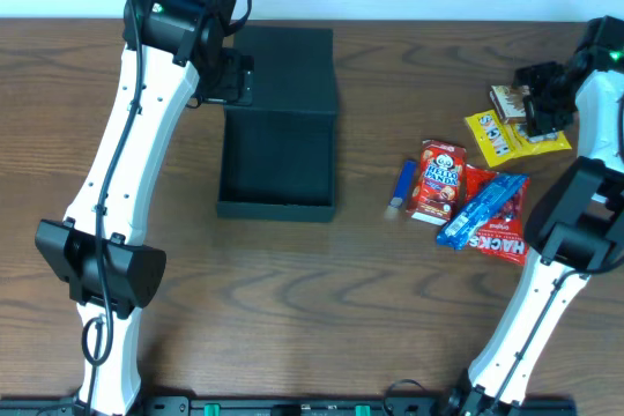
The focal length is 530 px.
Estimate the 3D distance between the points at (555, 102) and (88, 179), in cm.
72.2
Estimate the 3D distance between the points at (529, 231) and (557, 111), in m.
0.31
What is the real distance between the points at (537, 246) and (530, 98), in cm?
35.4
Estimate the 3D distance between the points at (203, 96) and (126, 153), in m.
0.22
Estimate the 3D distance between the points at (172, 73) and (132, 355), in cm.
35.6
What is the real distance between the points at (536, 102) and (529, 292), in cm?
38.5
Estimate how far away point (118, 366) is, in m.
0.61
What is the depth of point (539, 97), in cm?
86.8
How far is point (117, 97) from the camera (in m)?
0.48
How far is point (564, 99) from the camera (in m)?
0.81
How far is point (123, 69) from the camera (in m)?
0.48
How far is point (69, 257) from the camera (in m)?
0.53
